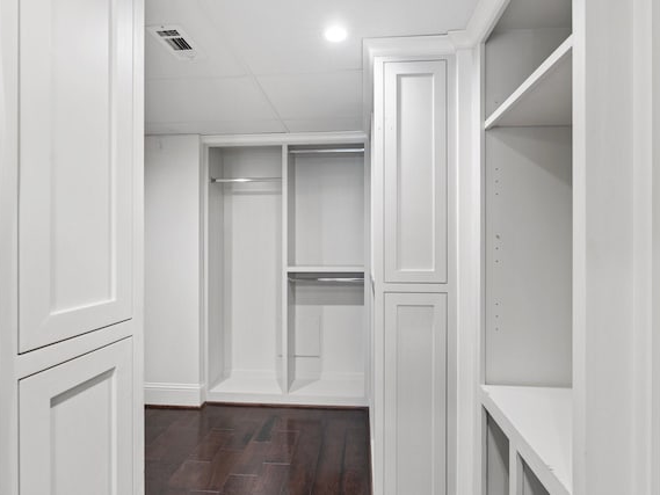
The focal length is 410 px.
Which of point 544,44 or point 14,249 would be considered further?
point 544,44

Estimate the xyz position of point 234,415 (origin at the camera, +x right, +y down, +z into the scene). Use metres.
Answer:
(-0.80, 1.42, 3.46)

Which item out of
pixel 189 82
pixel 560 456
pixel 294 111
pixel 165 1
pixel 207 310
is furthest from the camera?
pixel 207 310

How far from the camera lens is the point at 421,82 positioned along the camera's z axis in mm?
1896

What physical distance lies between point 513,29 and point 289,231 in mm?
2398

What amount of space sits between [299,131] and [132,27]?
2415 mm

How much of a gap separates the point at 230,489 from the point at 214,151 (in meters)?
2.75

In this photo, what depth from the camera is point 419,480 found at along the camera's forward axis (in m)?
1.91

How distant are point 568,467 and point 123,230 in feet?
4.30

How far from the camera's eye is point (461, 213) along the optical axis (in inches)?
72.1

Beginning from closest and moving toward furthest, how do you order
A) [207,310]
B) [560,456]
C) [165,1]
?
[560,456] → [165,1] → [207,310]

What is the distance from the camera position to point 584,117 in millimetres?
864

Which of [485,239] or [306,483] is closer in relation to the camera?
[485,239]

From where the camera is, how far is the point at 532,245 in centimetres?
166

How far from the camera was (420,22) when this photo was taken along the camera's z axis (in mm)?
1705

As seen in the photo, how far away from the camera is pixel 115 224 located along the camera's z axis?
103 centimetres

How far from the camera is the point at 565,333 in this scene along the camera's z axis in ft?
5.36

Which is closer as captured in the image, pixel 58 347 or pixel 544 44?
pixel 58 347

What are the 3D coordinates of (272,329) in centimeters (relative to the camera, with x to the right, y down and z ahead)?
(-56, 79, 395)

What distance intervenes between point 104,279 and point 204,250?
2662 mm

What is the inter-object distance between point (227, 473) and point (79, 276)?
7.11 feet

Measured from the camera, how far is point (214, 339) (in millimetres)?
3791

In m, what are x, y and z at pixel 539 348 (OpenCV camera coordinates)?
(0.85, 0.41, 1.64)
